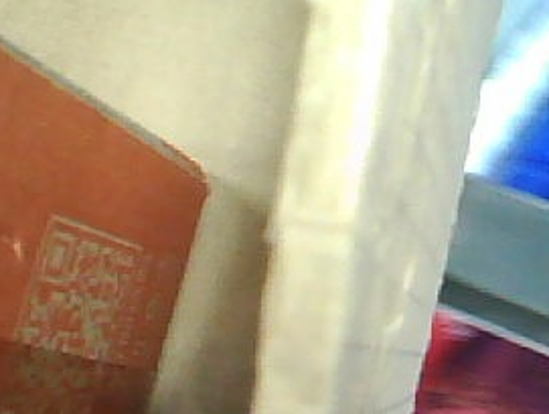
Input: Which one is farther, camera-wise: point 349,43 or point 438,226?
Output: Point 438,226, it's more distant.
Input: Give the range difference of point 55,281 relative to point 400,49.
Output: by 4.3cm
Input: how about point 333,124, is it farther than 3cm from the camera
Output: yes
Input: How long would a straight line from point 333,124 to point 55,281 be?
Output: That's roughly 6.0cm.
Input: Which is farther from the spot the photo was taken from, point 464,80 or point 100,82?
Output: Point 100,82, I'd say.
